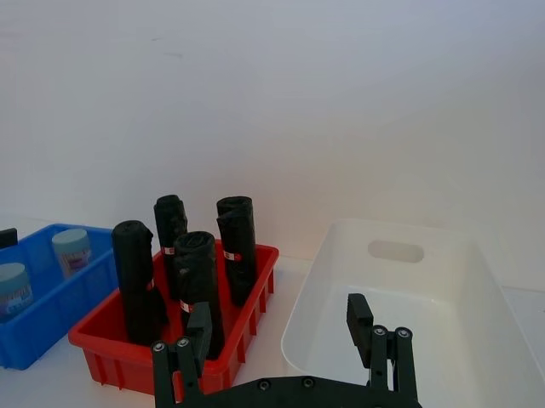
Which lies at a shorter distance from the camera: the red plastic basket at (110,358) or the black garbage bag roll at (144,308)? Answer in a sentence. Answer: I'd say the red plastic basket.
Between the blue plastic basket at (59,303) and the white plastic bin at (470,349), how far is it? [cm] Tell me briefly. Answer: Around 50.1 centimetres.
